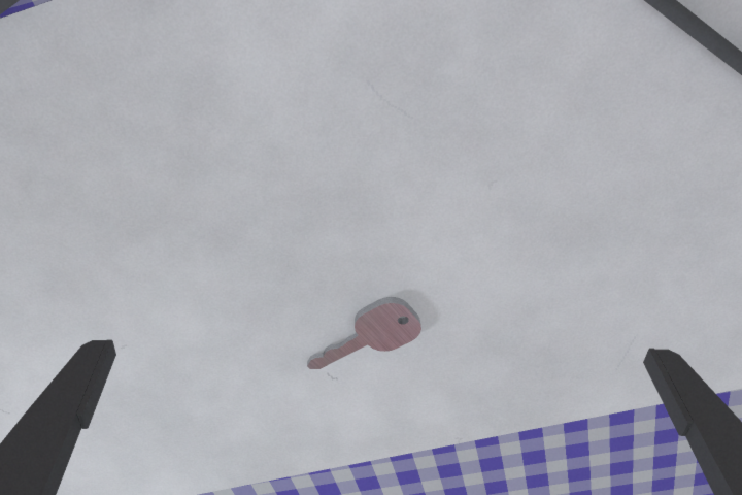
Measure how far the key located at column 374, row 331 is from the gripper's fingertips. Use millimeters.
Close to 99 millimeters.
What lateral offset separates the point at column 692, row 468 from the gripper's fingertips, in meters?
Probably 0.147 meters to the right.
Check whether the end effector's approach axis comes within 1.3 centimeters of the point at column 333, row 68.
No
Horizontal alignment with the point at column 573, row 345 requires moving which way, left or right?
Right for the point at column 573, row 345.
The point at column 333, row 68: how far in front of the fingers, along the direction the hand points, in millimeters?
Still 76 millimeters.
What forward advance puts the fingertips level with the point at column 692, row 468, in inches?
Around 3.1 inches to go.
